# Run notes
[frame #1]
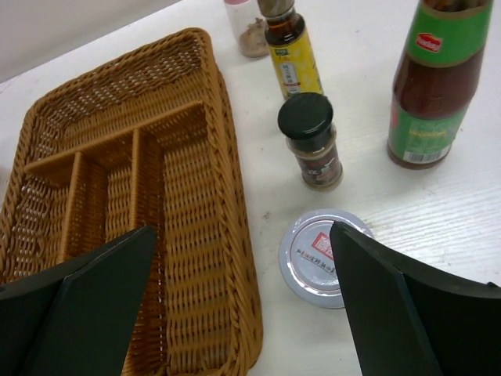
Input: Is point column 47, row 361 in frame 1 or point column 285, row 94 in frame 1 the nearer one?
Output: point column 47, row 361 in frame 1
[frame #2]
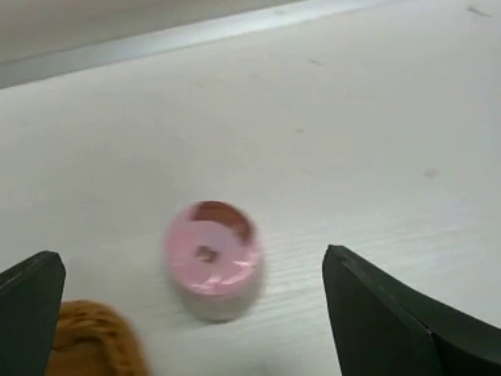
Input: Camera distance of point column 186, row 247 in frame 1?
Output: roughly 324 mm
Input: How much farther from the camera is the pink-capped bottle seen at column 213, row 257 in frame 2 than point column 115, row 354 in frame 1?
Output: 147 mm
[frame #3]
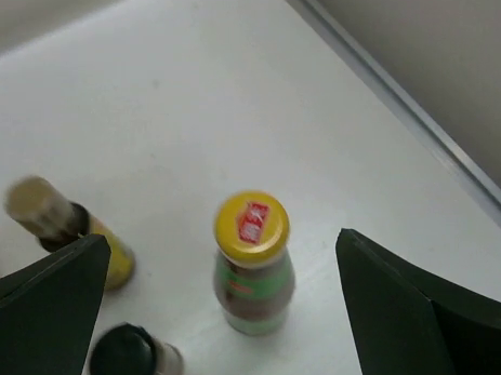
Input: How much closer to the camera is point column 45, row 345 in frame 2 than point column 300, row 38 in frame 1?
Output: 133 mm
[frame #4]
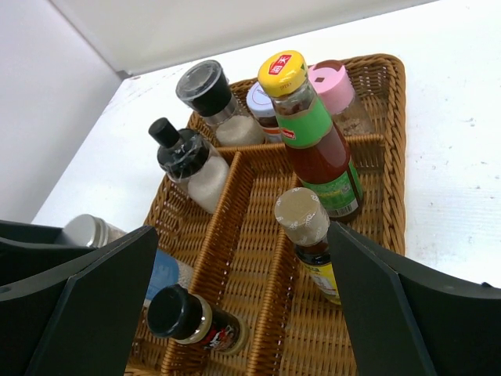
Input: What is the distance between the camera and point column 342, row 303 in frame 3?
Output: roughly 356 mm
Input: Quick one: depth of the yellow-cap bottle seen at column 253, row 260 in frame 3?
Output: roughly 184 mm
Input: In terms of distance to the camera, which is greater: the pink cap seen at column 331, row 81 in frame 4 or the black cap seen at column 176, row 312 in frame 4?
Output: the pink cap
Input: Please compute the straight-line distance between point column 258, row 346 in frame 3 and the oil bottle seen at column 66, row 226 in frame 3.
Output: roughly 179 mm
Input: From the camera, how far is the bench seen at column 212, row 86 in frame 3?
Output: roughly 456 mm
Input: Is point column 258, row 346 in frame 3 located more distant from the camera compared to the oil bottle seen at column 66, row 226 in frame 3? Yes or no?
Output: yes
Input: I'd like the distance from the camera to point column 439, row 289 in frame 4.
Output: roughly 67 mm
